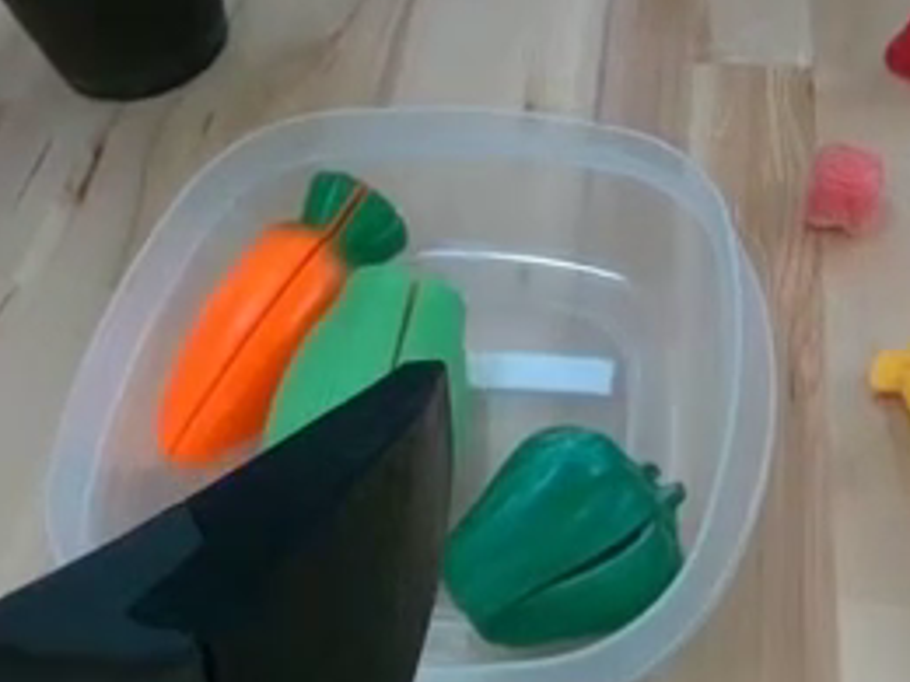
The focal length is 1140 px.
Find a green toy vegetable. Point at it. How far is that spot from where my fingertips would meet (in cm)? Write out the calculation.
Where the fingertips would meet: pixel (714, 405), depth ≈ 11.0 cm
Green toy vegetable: pixel (565, 557), depth ≈ 25.4 cm
Ahead = object depth - fingertip depth = 25.4 - 11.0 = 14.4 cm
Right of the fingertips ≈ -2.0 cm
Down from the fingertips ≈ 6.0 cm
Total distance = √(ahead² + right² + down²) = √(14.4² + (-2.0)² + 6.0²) = 15.7 cm
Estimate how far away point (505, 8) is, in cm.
45.0
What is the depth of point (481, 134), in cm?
34.1
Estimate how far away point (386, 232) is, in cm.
33.3
